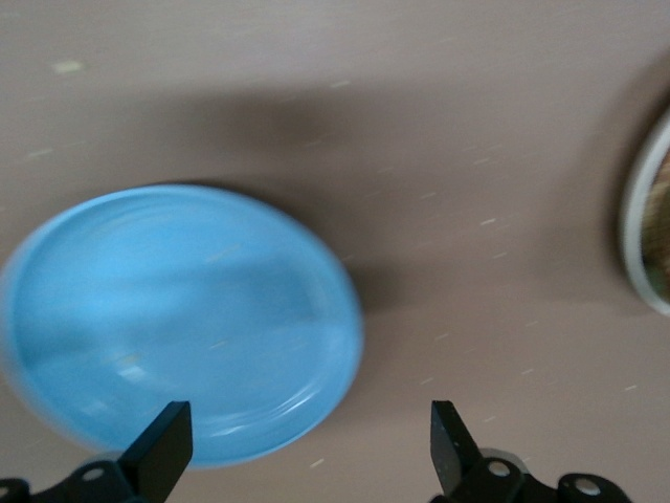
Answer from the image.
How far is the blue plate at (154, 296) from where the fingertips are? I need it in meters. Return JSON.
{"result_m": 0.137}
